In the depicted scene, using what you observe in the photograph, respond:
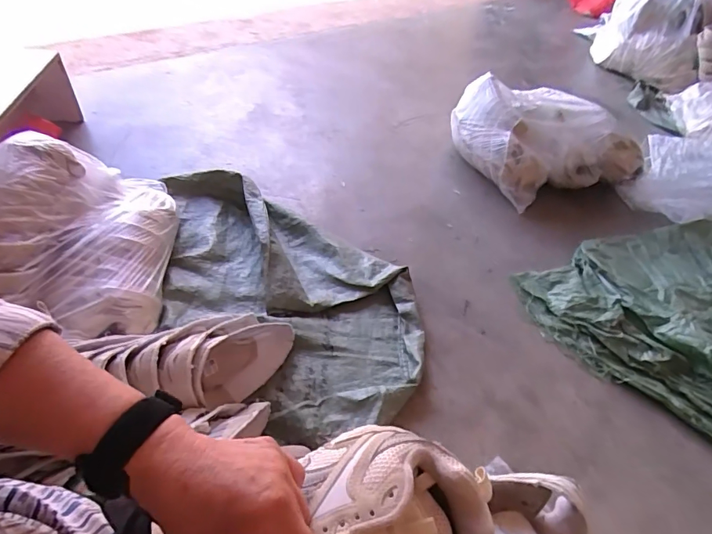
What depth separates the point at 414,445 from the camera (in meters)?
0.351

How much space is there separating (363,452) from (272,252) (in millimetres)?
696

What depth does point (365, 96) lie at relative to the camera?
1612 millimetres

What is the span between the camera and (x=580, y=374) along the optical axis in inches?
37.70

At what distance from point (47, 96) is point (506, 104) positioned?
1.358 metres

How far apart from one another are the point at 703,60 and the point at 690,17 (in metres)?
0.219

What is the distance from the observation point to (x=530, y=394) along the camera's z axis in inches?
36.56

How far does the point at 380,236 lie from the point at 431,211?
0.174m

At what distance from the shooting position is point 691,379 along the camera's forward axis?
0.948 meters

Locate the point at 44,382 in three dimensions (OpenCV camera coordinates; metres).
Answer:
(-0.191, 0.071, 0.271)

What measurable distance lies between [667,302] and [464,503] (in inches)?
38.11

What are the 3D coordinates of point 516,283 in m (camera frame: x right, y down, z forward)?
(0.385, 0.038, 1.107)

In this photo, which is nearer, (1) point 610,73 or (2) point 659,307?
(2) point 659,307

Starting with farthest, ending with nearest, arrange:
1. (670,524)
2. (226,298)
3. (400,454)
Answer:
(226,298)
(670,524)
(400,454)

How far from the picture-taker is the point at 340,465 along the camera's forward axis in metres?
0.351

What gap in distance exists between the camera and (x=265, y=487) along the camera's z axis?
27.6 centimetres

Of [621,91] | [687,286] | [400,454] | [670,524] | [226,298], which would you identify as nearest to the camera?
[400,454]

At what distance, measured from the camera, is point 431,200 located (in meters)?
1.313

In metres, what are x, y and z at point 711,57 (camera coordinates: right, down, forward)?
(1.424, -0.841, 1.875)

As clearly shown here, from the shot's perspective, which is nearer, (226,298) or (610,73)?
(226,298)

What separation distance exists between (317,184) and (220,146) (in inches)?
13.31

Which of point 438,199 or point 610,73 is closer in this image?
point 438,199

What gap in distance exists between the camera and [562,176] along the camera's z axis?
4.403 feet
